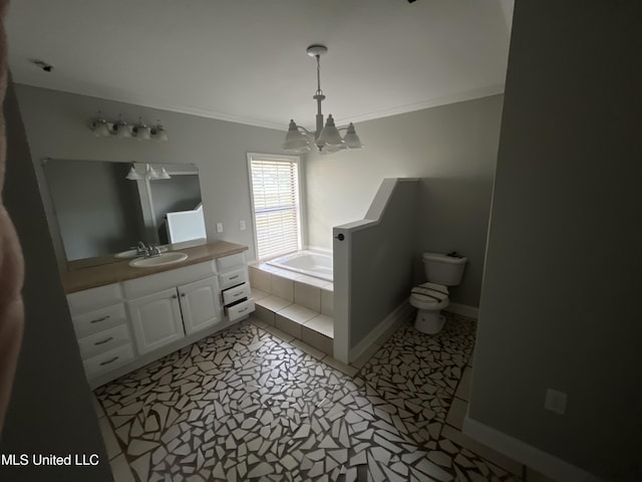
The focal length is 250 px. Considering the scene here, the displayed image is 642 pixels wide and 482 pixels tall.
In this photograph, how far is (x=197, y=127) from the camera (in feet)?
8.79

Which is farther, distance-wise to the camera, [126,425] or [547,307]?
[126,425]

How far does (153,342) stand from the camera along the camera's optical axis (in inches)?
83.7

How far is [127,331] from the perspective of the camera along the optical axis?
1981mm

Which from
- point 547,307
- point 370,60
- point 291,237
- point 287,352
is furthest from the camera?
point 291,237

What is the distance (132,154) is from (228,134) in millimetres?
1016

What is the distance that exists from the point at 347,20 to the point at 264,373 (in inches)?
96.6

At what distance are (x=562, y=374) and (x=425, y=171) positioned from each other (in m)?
2.15

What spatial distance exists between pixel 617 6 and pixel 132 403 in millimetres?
3274

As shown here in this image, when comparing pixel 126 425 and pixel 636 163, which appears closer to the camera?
pixel 636 163

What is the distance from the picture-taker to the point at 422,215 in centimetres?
291

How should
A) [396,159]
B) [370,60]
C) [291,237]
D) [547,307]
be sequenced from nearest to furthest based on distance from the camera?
[547,307] → [370,60] → [396,159] → [291,237]

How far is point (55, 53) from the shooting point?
4.85 feet

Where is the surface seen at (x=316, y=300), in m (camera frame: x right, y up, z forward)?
(-0.05, -0.64, 2.65)

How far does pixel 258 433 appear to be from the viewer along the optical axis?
5.14 ft

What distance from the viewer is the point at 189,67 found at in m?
1.72

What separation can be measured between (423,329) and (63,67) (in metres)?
3.55

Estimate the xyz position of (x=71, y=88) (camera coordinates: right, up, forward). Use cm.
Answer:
(-193, 118, 192)

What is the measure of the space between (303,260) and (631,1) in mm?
3386

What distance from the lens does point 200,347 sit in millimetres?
2404

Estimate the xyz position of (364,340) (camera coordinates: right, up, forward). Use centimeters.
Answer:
(40, -92, 228)

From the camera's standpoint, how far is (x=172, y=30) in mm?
1316

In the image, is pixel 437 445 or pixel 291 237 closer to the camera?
pixel 437 445
